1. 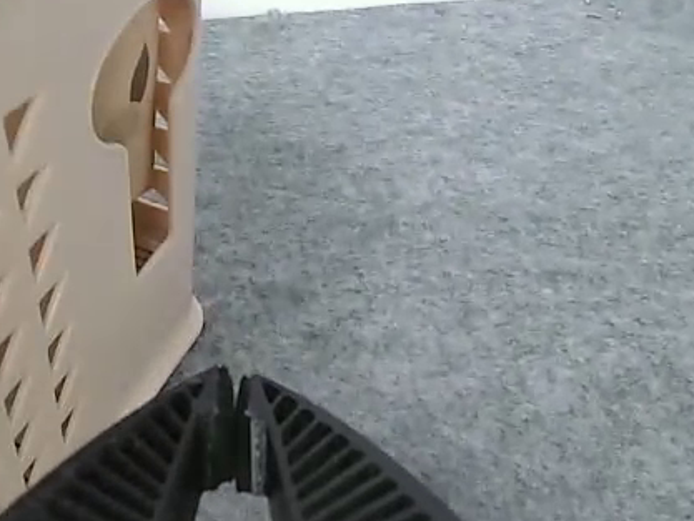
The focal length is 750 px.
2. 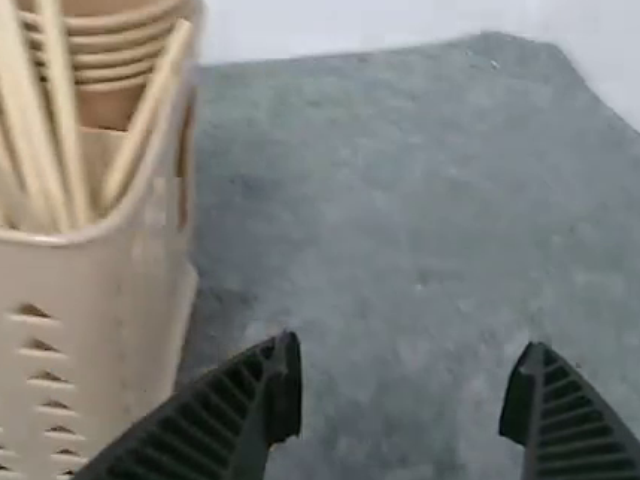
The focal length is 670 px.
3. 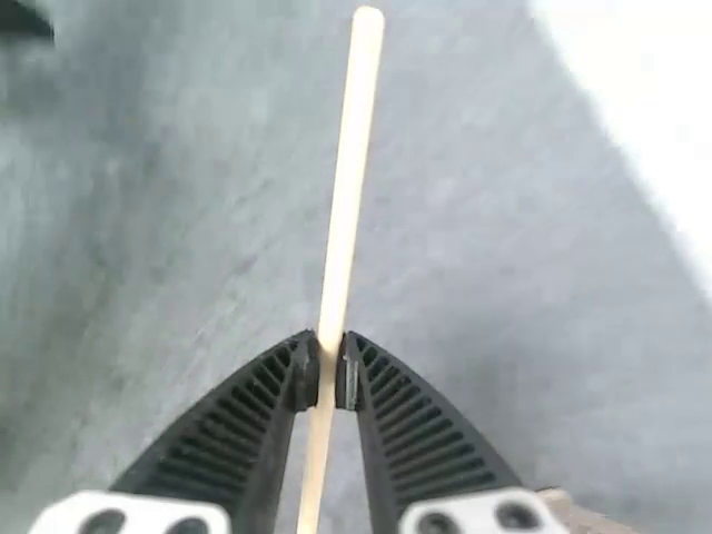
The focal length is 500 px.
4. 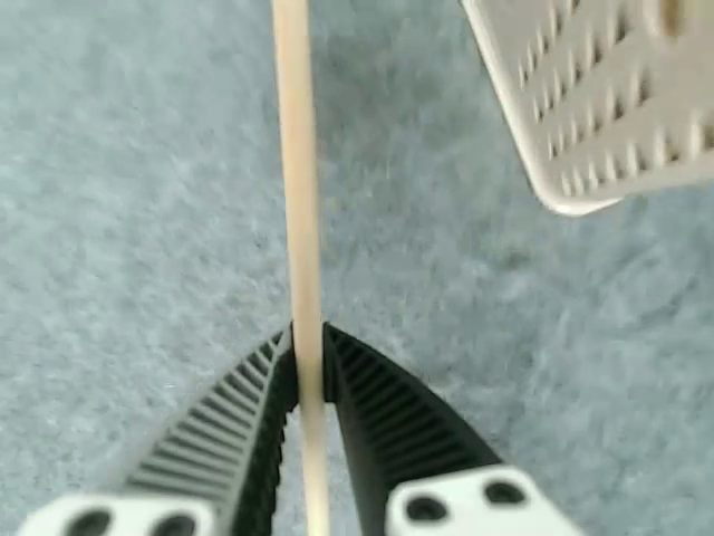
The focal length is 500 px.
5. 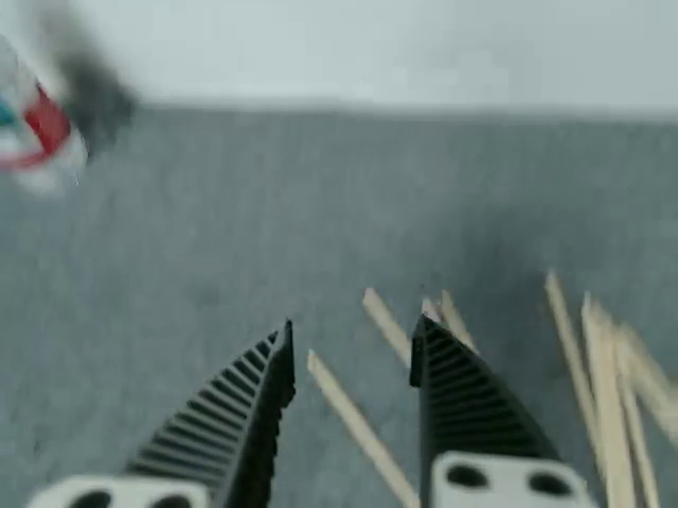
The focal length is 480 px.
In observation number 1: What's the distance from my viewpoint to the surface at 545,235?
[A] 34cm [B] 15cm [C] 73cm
A
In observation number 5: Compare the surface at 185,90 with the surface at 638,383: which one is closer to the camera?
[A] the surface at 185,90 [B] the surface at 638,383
B
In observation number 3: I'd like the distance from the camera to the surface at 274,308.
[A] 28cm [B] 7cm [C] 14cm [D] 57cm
A
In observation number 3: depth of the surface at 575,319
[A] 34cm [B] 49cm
A
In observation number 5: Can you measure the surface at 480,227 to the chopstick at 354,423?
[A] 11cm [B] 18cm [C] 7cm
B
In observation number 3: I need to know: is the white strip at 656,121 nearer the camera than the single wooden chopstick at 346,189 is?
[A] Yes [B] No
B
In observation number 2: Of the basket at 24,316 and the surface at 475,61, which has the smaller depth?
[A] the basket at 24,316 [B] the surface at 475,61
A
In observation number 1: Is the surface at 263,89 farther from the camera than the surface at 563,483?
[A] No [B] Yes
B
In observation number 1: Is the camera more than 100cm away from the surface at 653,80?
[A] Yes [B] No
B
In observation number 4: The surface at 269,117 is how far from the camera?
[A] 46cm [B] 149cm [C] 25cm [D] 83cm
C
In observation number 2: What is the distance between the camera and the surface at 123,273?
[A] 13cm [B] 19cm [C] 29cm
B
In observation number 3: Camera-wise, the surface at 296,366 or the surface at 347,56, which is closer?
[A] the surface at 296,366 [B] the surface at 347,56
A
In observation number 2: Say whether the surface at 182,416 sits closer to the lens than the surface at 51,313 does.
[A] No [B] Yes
B
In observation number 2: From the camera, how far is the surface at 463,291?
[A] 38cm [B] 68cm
A
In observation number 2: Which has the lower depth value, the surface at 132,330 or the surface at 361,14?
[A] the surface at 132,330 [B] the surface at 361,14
A
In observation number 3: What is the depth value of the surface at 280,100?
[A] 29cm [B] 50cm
A
